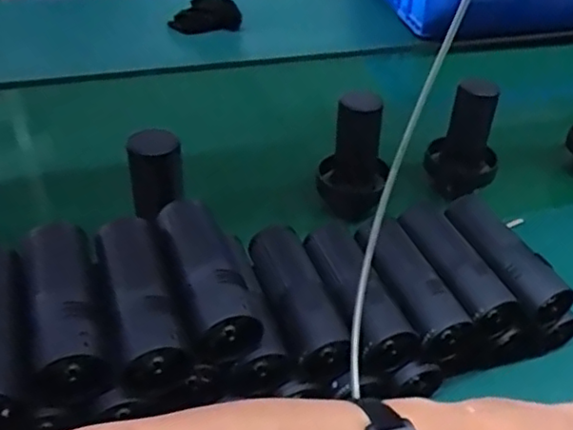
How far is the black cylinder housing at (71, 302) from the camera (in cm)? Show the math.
Opposite edges: (58, 222), (74, 404)
Actual span ~ 14.9 cm
Span in pixels = sqrt((74 - 58)**2 + (404 - 222)**2) = 183 px
Focal length ~ 640 px
Depth = focal length * actual span / span in pixels = 640 * 14.9 / 183 = 52.1 cm
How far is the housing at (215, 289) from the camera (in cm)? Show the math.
Opposite edges: (179, 200), (236, 357)
Actual span ~ 14.8 cm
Span in pixels = sqrt((236 - 179)**2 + (357 - 200)**2) = 167 px
Depth = focal length * actual span / span in pixels = 640 * 14.8 / 167 = 56.7 cm
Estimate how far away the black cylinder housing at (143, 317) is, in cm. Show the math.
Opposite edges: (124, 217), (162, 393)
Actual span ~ 15.3 cm
Span in pixels = sqrt((162 - 124)**2 + (393 - 217)**2) = 180 px
Depth = focal length * actual span / span in pixels = 640 * 15.3 / 180 = 54.4 cm
